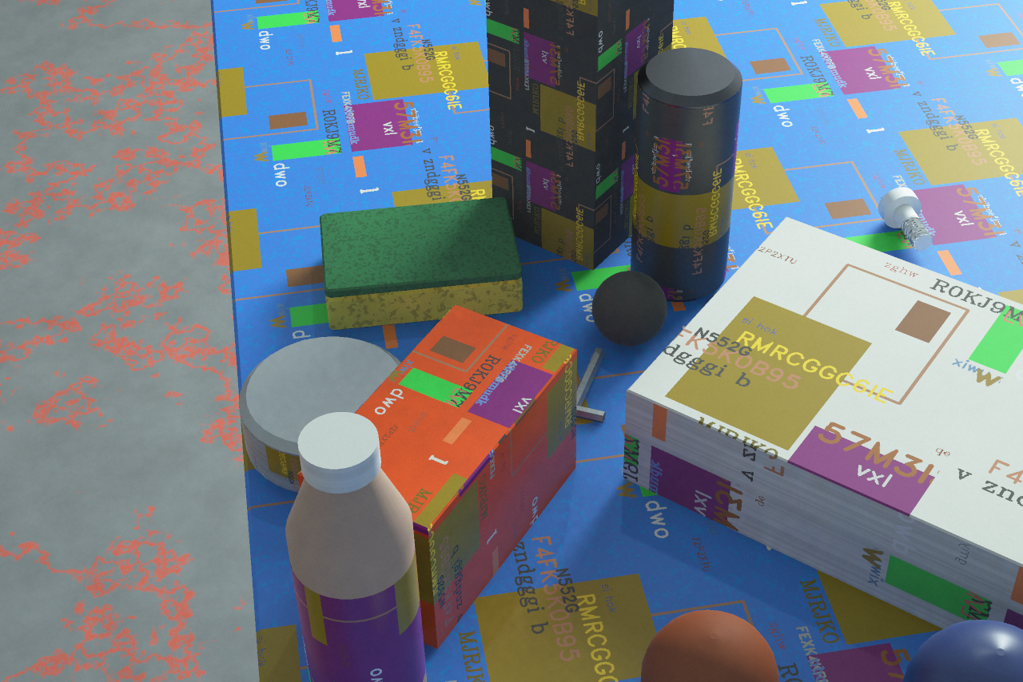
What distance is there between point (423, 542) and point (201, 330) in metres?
1.307

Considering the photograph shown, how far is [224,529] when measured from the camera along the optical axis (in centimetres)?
170.6

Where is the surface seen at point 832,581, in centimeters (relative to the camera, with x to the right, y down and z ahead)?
(14.7, 11.0, 75.2)

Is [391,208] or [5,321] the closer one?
[391,208]

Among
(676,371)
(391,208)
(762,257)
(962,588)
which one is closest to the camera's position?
(962,588)

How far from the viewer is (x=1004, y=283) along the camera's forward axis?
0.907m

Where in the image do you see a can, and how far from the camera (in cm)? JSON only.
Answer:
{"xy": [685, 170], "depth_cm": 83.7}

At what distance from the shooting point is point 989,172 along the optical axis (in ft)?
3.233

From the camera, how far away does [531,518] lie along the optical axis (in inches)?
30.58

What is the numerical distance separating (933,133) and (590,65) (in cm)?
28.6

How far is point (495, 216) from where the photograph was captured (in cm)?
91.3

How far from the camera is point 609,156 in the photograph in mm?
884

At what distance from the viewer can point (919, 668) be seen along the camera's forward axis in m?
0.653

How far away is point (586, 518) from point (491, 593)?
0.209 feet

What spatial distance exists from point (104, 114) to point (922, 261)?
1.605 meters

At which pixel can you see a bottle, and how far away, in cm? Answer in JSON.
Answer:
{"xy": [353, 559], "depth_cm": 62.0}

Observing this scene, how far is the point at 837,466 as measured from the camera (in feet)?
2.372

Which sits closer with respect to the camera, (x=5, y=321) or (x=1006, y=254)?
(x=1006, y=254)

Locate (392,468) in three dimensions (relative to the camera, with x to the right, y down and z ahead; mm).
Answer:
(-51, 54, 700)
